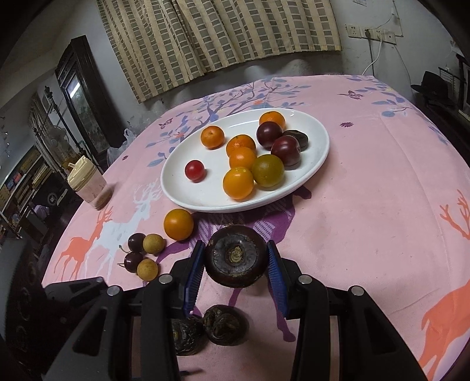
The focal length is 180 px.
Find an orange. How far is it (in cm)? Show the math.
Location: (238, 185)
Endpoints: (222, 184), (253, 182)
Apparent size = √((253 - 222)² + (184 - 182)²) = 31 px
Physical size ≈ 3.4 cm
Depth = focal length · physical size / apparent size = 180 · 3.4 / 31 = 19.7 cm
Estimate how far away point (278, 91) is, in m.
0.46
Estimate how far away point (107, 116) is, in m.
1.20
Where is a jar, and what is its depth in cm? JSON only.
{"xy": [85, 179], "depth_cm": 29.8}
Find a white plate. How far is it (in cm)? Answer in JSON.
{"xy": [204, 196], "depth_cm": 24.1}
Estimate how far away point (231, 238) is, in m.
0.12
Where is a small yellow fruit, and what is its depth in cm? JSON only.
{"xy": [147, 269], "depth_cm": 17.2}
